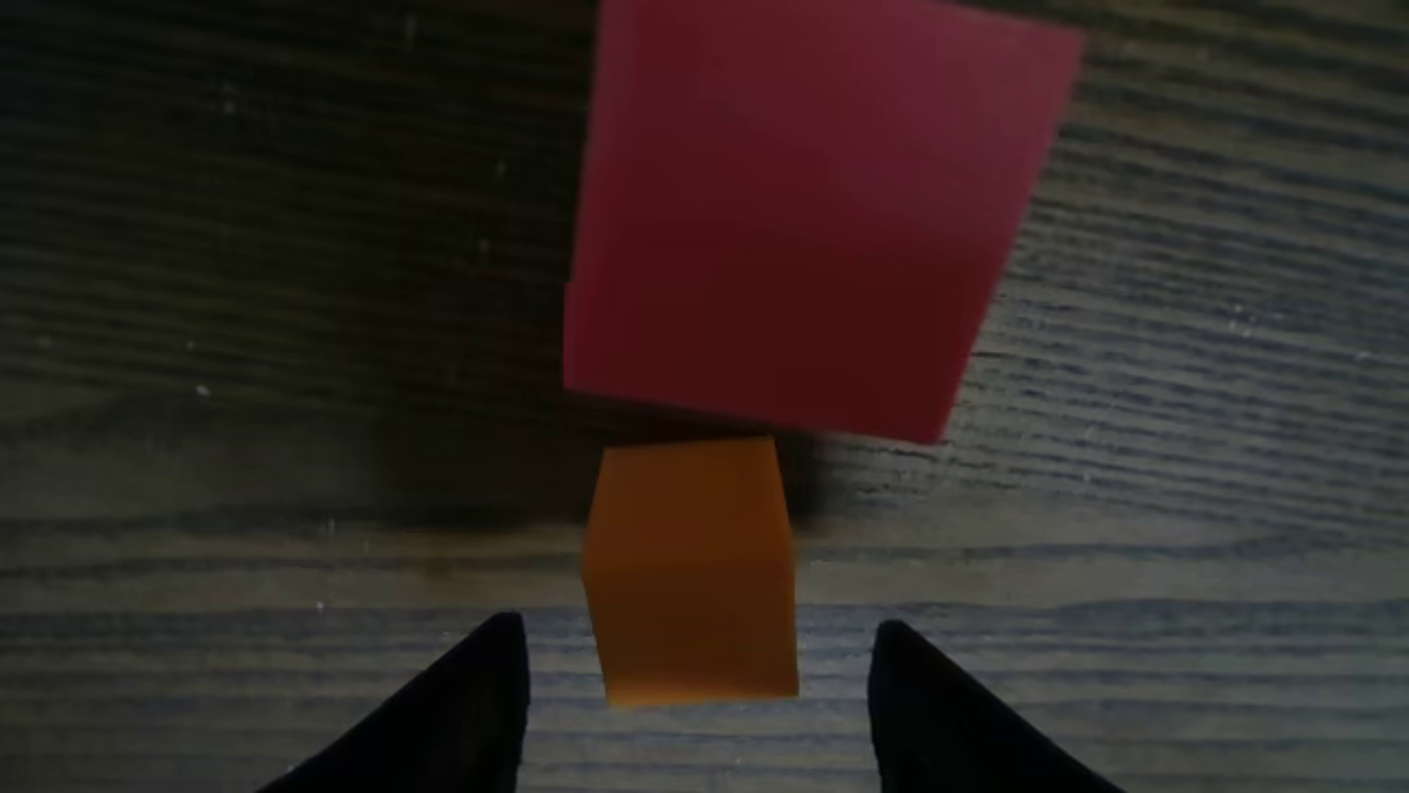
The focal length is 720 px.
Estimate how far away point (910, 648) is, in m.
0.085
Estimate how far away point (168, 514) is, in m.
0.113
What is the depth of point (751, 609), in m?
0.087
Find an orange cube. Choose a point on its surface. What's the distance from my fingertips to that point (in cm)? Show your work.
Where the fingertips would meet: pixel (690, 662), depth: about 9.6 cm
Orange cube: pixel (692, 567), depth: about 8.5 cm
Forward = object depth - fingertip depth = 8.5 - 9.6 = -1.1 cm
Right of the fingertips: about 0.0 cm
Down from the fingertips: about -1.6 cm
Distance = sqrt(forward^2 + right^2 + down^2) = sqrt((-1.1)^2 + 0.0^2 + (-1.6)^2) = 1.9 cm
